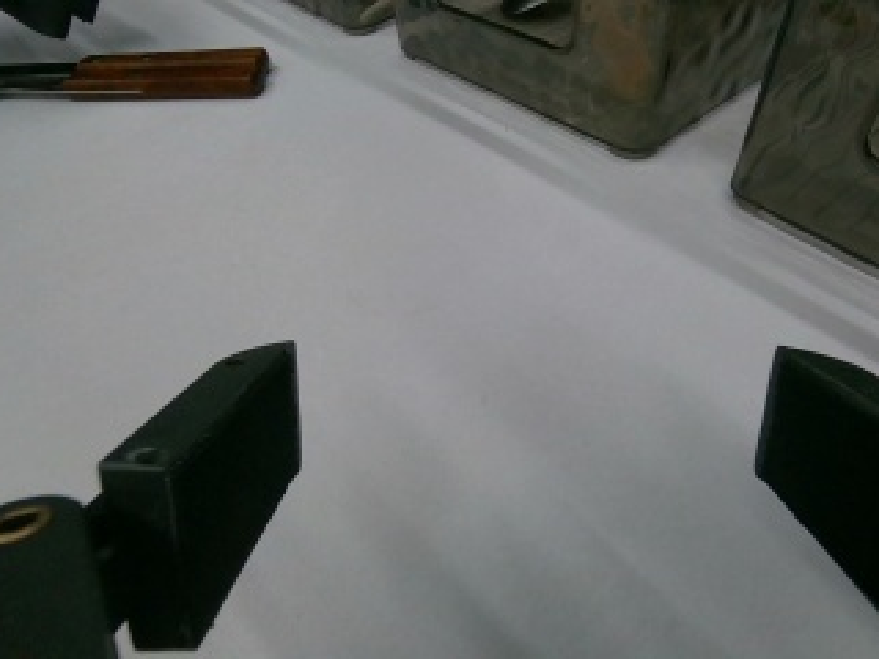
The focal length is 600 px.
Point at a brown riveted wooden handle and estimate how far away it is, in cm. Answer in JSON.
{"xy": [188, 75], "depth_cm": 28.1}
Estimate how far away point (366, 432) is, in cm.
15.3
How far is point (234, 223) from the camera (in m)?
0.216
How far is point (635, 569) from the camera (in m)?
0.125
